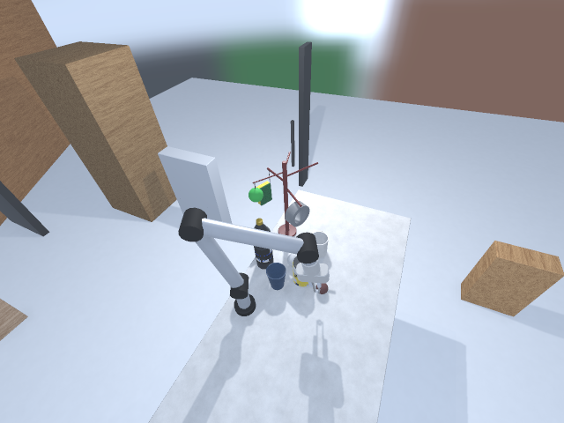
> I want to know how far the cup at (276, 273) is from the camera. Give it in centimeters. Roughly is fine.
I'd say 129 centimetres.
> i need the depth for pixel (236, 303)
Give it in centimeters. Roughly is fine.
Roughly 119 centimetres from the viewpoint.
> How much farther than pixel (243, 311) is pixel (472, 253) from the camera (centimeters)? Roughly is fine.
It's 121 centimetres deeper.
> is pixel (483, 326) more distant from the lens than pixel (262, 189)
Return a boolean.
true
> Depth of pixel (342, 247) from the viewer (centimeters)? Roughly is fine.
The depth is 144 centimetres.
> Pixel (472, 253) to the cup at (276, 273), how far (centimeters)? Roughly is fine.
approx 204 centimetres
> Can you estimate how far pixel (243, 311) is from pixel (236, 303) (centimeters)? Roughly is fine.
It comes to 5 centimetres.
